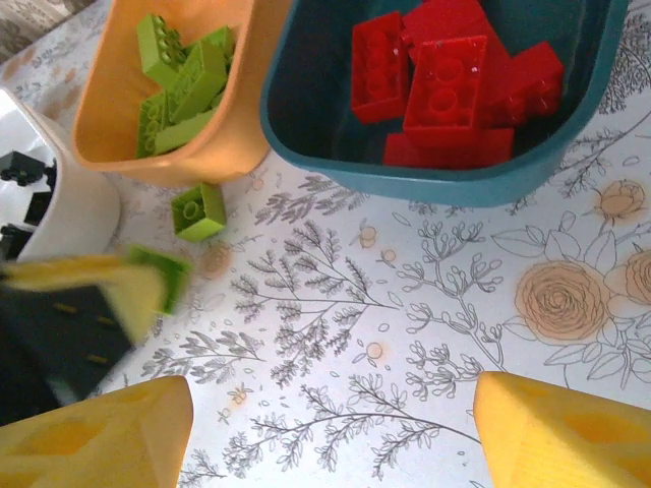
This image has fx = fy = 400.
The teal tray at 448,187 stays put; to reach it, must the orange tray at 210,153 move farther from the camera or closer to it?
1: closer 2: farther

1

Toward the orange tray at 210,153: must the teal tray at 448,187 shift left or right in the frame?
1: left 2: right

1

